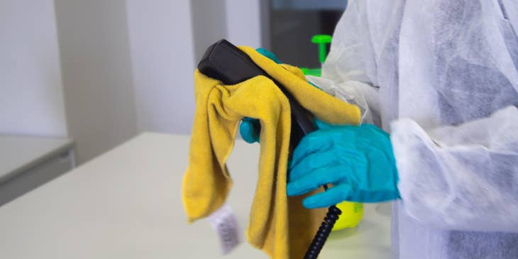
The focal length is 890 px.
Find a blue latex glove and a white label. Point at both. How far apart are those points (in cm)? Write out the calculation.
Blue latex glove: pixel (344, 165), depth ≈ 110.6 cm
White label: pixel (226, 228), depth ≈ 120.5 cm
Difference in the image plane ≈ 17.5 cm
Depth difference = 120.5 - 110.6 = 9.9 cm
Straight-line distance = sqrt(difference in the image plane^2 + depth difference^2) = sqrt(17.5^2 + 9.9^2) = 20.1 cm
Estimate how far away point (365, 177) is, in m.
1.094
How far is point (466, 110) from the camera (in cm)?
116.2
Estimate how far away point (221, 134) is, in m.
1.140
